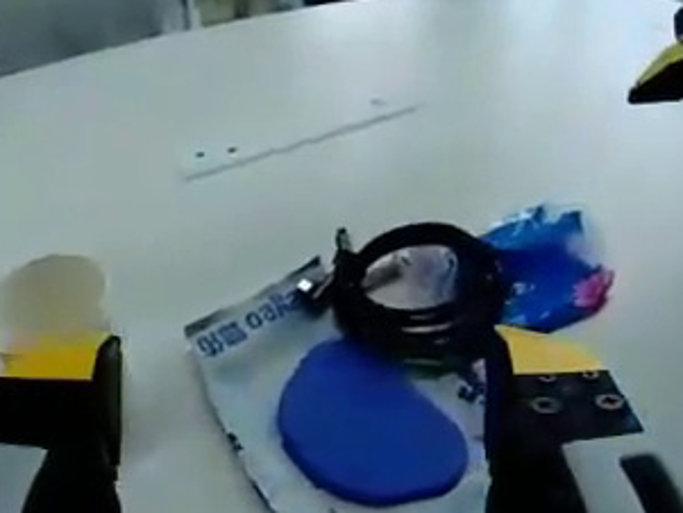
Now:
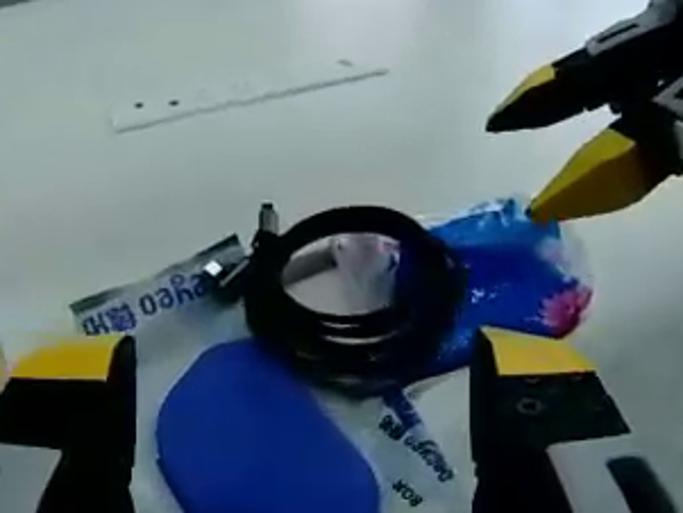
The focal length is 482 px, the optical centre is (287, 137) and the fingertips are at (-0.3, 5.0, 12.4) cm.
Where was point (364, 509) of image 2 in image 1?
[455, 460]
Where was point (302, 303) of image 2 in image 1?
[382, 304]
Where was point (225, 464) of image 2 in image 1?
[339, 439]
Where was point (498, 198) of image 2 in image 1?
[527, 208]
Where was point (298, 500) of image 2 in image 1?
[402, 458]
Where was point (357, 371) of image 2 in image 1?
[433, 353]
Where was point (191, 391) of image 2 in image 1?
[302, 384]
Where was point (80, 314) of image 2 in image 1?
[194, 334]
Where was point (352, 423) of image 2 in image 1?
[437, 394]
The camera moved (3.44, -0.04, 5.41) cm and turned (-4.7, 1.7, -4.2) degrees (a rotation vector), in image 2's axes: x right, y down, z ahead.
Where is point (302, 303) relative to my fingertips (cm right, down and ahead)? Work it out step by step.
In image 1: (382, 304)
Lens distortion: too large to triangulate
Depth by eye ~ 24.9 cm
Right of the camera ~ 0.8 cm
Down from the camera ~ 8.9 cm
From the fingertips = (right, down, depth) - fingertips = (0.8, 8.9, 24.9) - (-0.3, 5.0, 12.4) = (1.1, 3.9, 12.5) cm
Would closing now pinch that exact spot? no
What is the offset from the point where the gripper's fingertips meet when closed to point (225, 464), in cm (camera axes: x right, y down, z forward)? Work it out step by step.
In image 1: (339, 439)
Lens distortion: too large to triangulate
Depth by eye ~ 16.0 cm
Right of the camera ~ -2.5 cm
Down from the camera ~ 13.1 cm
From the fingertips = (right, down, depth) - fingertips = (-2.5, 13.1, 16.0) - (-0.3, 5.0, 12.4) = (-2.2, 8.1, 3.6) cm
Would closing now pinch that exact spot? no
